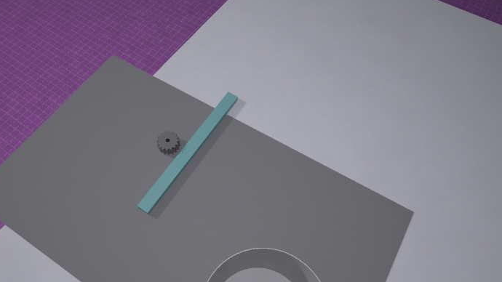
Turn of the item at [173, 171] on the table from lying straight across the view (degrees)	59
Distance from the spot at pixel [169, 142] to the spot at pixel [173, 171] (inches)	2.3
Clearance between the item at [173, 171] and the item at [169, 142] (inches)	0.4
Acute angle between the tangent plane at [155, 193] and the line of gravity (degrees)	90
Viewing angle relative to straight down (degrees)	30
